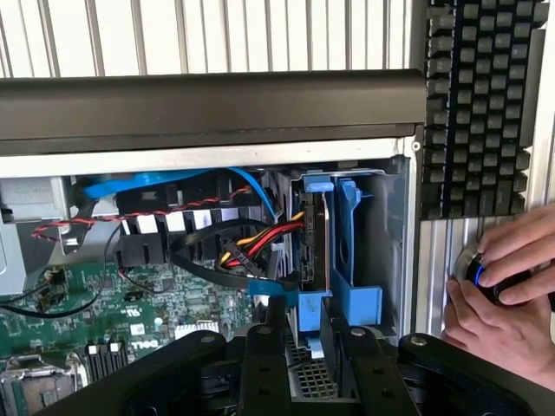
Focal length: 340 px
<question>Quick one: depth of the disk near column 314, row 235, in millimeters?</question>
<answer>214 millimeters</answer>
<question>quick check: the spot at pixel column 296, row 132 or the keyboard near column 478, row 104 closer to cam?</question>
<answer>the spot at pixel column 296, row 132</answer>
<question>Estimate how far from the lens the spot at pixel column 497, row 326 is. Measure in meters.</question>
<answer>0.376 meters</answer>
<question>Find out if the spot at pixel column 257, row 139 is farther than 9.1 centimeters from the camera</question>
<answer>yes</answer>
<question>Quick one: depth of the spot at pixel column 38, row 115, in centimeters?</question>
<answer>16.6 centimeters</answer>
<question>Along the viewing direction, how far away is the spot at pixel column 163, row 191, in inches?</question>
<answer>9.7 inches</answer>
